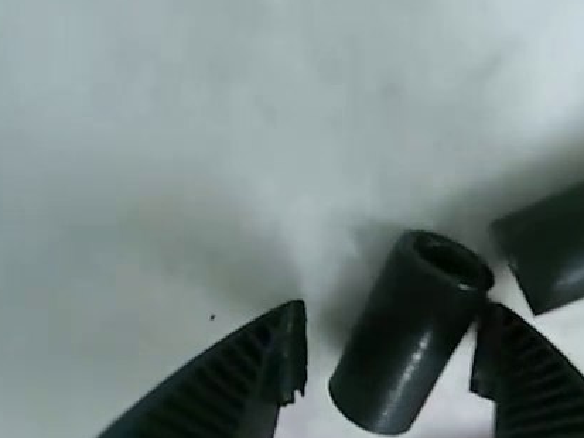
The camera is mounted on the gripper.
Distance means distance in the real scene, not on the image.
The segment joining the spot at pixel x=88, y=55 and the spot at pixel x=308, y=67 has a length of 4 centimeters.
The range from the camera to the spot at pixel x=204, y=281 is 13 centimeters.
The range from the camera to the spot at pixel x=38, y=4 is 11 centimeters.
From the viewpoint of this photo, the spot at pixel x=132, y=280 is 13 centimeters away.
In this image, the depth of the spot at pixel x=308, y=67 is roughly 11 centimeters.
